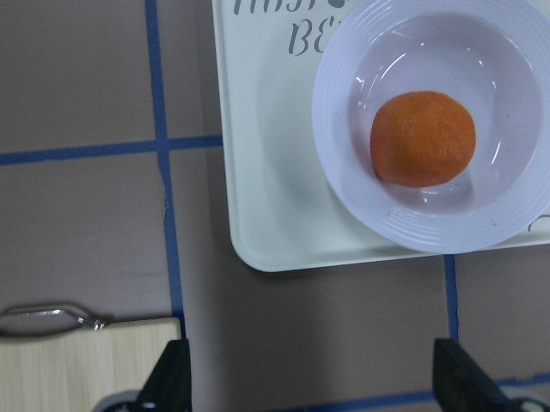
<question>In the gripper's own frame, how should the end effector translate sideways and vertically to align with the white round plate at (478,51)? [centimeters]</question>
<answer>Right 14.9cm, up 16.5cm</answer>
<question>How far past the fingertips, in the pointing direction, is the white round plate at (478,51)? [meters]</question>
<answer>Around 0.176m</answer>
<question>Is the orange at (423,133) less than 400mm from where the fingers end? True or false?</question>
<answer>True</answer>
